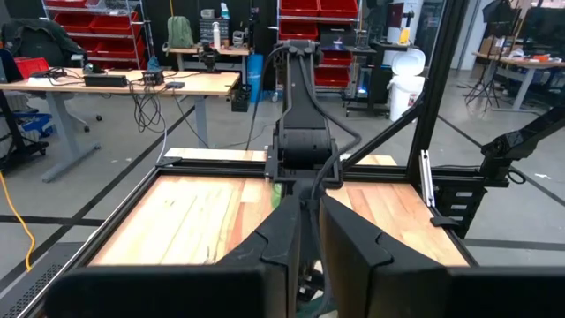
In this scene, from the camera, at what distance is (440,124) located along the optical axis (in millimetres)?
3541

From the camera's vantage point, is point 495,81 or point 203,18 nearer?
point 203,18

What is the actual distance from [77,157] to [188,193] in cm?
241.3

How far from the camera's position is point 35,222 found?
5.921 ft

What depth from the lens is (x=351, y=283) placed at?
71 millimetres

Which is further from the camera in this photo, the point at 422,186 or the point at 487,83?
the point at 487,83

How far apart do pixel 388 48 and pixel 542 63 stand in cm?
214.1

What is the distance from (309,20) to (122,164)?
10.050 ft

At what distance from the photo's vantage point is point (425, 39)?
366.5cm

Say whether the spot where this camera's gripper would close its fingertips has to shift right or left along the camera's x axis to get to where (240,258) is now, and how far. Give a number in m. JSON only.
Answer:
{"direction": "left", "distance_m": 0.020}

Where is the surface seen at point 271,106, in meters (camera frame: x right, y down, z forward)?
(-0.186, -0.768, 3.991)

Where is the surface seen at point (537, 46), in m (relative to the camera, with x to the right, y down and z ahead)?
(3.478, -1.586, 3.901)

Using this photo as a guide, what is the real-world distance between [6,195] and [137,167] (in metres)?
0.859

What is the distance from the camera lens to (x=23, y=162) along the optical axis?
8.007 ft

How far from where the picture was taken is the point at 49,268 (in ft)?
1.833

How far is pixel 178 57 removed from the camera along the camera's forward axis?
3.764 m

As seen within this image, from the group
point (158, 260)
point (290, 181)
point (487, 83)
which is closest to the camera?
point (290, 181)

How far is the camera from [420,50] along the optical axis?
3418 mm

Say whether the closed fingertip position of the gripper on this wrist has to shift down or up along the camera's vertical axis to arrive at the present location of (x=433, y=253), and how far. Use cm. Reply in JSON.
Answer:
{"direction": "down", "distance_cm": 16.3}

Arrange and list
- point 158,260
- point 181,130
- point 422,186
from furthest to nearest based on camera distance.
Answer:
point 181,130 → point 422,186 → point 158,260

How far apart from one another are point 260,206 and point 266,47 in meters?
3.873

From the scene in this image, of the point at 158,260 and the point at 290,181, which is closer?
the point at 290,181

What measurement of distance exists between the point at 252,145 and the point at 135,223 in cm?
224.4

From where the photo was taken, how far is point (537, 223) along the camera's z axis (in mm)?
1954

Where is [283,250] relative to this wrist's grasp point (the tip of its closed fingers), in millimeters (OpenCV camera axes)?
(-10, 2, -43)

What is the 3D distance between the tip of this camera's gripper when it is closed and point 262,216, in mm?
558

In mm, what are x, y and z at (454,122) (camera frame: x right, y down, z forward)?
(2159, -499, 3618)
